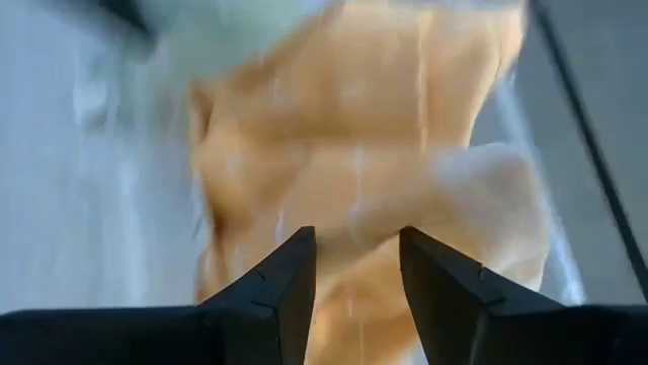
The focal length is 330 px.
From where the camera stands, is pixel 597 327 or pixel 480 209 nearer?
pixel 597 327

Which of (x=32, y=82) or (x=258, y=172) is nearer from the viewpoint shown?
(x=258, y=172)

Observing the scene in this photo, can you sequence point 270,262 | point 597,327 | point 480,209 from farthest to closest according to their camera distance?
point 480,209 → point 270,262 → point 597,327

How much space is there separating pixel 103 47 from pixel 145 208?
13.9cm

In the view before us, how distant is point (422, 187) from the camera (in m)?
0.123

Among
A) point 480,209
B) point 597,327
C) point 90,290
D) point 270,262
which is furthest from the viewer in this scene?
point 90,290

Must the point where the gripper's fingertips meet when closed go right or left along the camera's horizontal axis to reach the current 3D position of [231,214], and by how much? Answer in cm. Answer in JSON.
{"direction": "left", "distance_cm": 5.2}

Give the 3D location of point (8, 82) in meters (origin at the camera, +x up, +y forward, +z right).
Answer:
(0.077, 0.249, -0.245)

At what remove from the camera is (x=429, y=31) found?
0.461ft

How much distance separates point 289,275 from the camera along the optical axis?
0.071m

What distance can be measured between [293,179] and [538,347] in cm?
10.8

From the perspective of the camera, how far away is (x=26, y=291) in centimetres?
22.3

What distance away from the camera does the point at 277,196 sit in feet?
0.461

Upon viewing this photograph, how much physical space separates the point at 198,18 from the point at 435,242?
11.34 inches

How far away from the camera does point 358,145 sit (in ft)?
0.472

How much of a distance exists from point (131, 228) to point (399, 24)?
8.96 inches

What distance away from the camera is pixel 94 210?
0.240 metres

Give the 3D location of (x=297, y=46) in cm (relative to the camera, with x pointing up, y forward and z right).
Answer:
(6.0, 14.3, -1.4)

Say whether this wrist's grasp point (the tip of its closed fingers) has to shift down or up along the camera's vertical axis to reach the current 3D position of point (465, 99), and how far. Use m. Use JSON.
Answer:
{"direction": "up", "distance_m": 0.055}

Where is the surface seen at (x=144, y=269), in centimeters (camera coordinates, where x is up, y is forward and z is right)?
(-6.2, 23.8, -13.5)

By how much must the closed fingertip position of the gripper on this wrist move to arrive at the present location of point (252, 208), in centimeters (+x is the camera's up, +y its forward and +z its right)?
(0.8, 3.1, -4.3)

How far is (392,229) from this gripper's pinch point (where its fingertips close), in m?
0.020

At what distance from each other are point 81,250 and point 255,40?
0.703ft

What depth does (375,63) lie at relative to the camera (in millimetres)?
140

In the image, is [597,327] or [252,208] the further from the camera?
[252,208]

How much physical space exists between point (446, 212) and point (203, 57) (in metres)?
0.246

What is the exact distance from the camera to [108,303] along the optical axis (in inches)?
9.04
